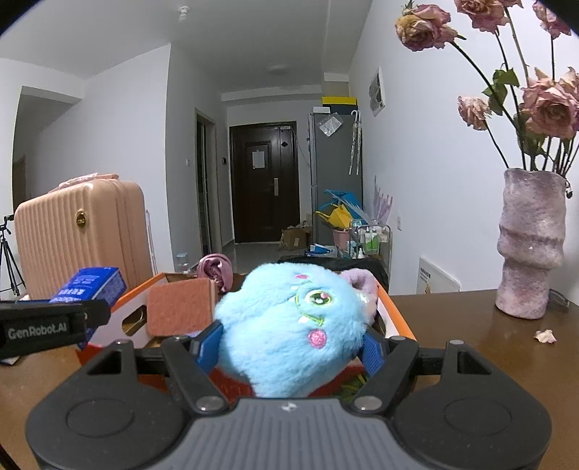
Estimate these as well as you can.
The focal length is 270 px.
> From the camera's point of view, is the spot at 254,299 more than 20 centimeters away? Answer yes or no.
No
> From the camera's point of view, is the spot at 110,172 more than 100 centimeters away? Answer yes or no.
Yes
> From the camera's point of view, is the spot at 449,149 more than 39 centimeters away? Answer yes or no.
Yes
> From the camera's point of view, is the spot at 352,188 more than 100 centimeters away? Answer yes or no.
Yes
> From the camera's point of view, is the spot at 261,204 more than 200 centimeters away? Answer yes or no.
Yes
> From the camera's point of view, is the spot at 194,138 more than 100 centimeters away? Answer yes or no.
Yes
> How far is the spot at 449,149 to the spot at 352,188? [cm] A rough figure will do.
About 192 centimeters, straight-line.
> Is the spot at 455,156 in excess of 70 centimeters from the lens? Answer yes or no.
Yes
